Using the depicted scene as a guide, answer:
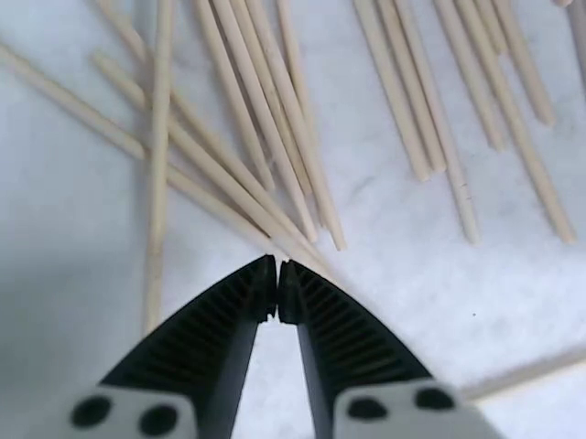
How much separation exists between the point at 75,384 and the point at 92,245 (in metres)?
0.052

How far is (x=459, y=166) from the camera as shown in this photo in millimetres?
177

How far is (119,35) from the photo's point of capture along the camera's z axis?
0.503 ft

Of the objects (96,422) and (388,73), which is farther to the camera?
(388,73)

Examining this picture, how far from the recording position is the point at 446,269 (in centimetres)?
17.7

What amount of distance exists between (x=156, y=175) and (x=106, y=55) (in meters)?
0.047

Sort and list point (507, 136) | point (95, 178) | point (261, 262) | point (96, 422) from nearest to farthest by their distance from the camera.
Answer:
point (96, 422) < point (261, 262) < point (95, 178) < point (507, 136)

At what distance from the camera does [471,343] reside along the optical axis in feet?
0.590

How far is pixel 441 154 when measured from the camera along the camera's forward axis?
6.90 inches

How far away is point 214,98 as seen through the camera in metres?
0.160

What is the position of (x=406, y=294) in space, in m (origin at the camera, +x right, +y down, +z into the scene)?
(0.045, 0.031, 0.175)

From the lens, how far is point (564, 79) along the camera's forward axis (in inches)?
7.21

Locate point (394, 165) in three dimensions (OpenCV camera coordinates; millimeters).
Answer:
(39, -23, 172)

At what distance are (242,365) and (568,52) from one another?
0.191m

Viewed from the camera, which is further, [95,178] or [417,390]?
[95,178]

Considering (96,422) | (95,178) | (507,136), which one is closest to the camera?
(96,422)

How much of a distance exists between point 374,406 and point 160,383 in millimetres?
41

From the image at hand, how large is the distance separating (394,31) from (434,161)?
5.6cm

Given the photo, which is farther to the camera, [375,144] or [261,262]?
[375,144]

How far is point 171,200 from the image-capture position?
15.9cm

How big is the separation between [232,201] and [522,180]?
0.126 metres

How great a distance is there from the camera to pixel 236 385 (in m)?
0.098

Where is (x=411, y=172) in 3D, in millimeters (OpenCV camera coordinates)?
(46, -20, 174)
